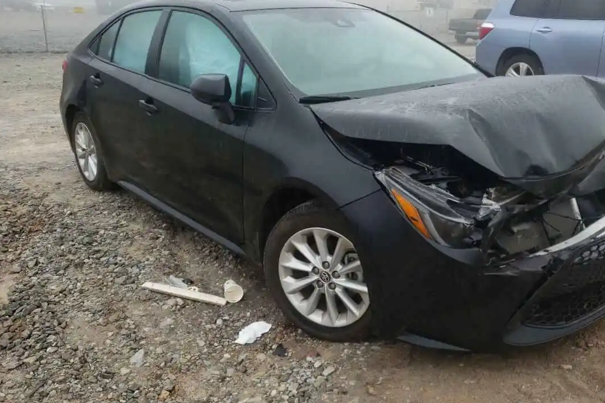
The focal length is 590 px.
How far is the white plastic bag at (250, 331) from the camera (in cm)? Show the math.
Edge pixels: (236, 343), (266, 322)
True size ≈ 18.5 cm
Apparent size = sqrt((266 - 236)^2 + (343 - 322)^2) = 37 px
Depth = focal length * true size / apparent size = 590 * 18.5 / 37 = 295.0 cm
